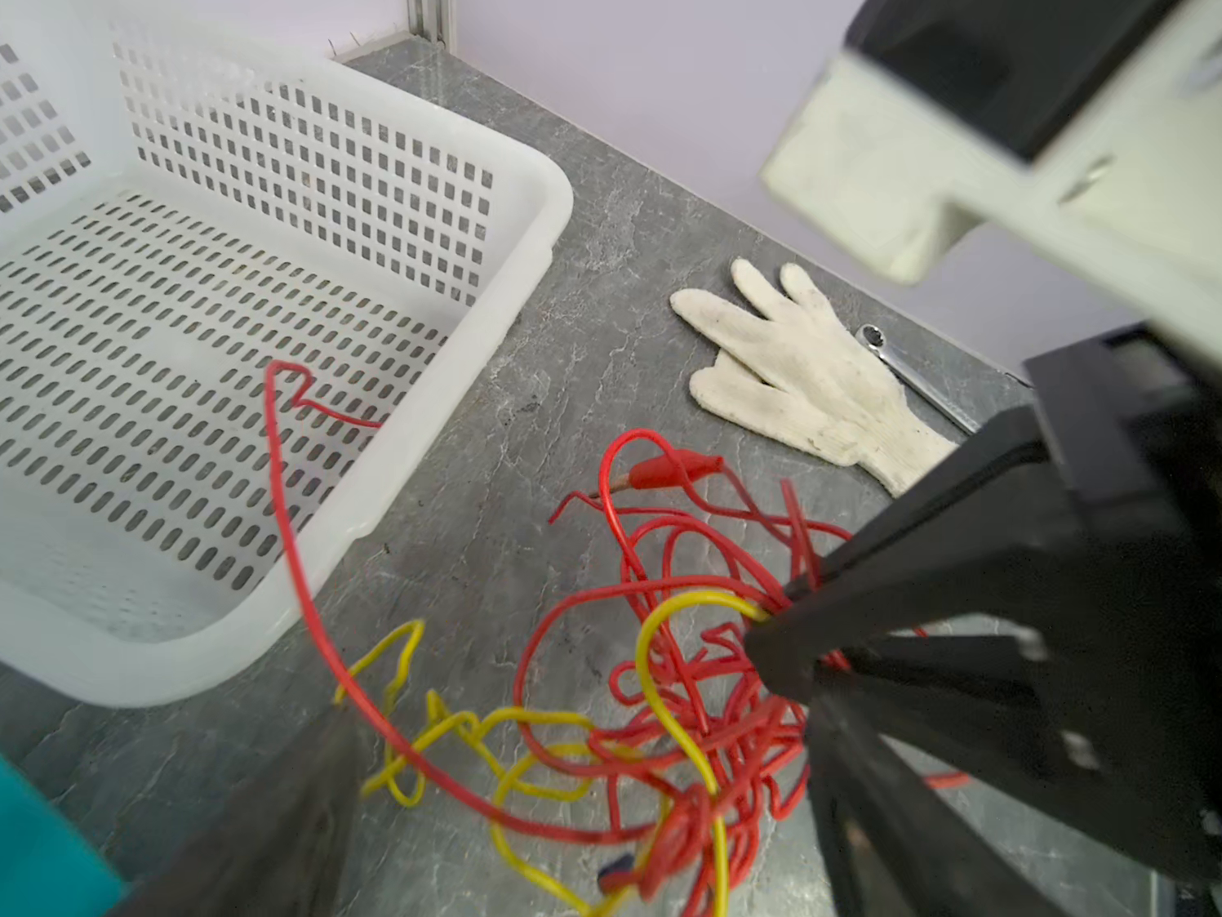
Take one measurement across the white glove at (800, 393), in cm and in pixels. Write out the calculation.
True span ≈ 15.1 cm
Opposite edges: (713, 293), (873, 477)
Apparent span = √((873 - 713)² + (477 - 293)²) = 244 px
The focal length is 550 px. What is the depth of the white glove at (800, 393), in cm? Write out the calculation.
Distance from the camera = focal length · true span / apparent span = 550 · 15.1 / 244 = 34.0 cm
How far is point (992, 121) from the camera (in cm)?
6.8
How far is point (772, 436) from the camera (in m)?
0.337
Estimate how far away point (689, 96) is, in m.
0.492
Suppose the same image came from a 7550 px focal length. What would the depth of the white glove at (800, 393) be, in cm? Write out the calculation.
Distance from the camera = focal length · true span / apparent span = 7550 · 15.1 / 244 = 467.2 cm
